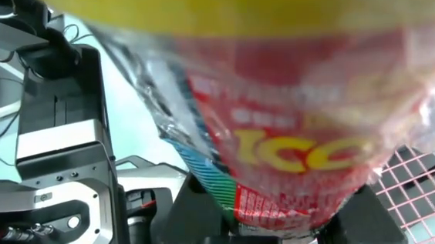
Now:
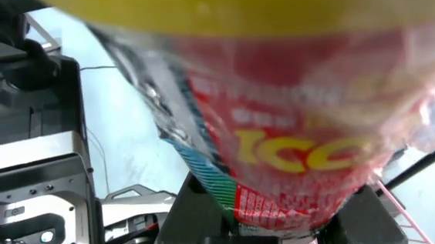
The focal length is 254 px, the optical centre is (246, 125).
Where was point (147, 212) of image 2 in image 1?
[144, 187]
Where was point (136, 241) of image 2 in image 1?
[131, 221]
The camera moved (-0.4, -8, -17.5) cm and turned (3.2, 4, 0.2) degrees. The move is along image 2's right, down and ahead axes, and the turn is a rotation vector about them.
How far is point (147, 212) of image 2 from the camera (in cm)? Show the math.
Match in image 1: (144, 187)
Lens distortion: small
With the camera's turn undone = (144, 187) rotated by (-3.2, -4, -0.2) degrees = (121, 205)
Disparity in x = 121 - 147 = -26 px
Pixels from centre = 121 - 246 = -125 px
Depth = (focal length * move right - pixels from centre * move ahead) / disparity = (254 * (-0.4) - (-125) * (-17.5)) / (-26) = (-101.6 - 2187.5) / (-26) = -2289.1 / (-26) = 88.0 cm
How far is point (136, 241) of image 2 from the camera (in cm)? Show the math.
Match in image 1: (131, 221)
Lens distortion: small
With the camera's turn undone = (131, 221) rotated by (-3.2, -4, -0.2) degrees = (106, 242)
Disparity in x = 106 - 136 = -30 px
Pixels from centre = 106 - 246 = -140 px
Depth = (focal length * move right - pixels from centre * move ahead) / disparity = (254 * (-0.4) - (-140) * (-17.5)) / (-30) = (-101.6 - 2450) / (-30) = -2551.6 / (-30) = 85.1 cm
